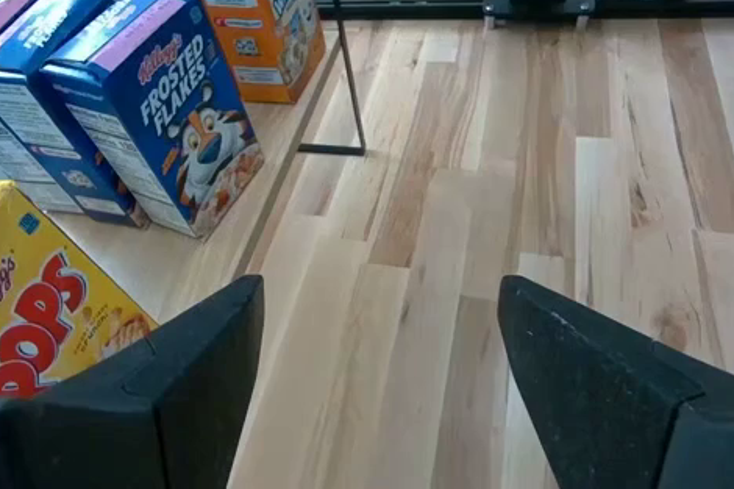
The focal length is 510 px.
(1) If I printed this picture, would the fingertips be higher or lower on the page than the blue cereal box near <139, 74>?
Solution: lower
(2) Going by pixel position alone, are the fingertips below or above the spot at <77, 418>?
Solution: above
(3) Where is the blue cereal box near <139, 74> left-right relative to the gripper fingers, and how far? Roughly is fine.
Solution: left by 10 cm
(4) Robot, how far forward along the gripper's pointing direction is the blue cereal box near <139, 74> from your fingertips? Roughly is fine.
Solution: 14 cm
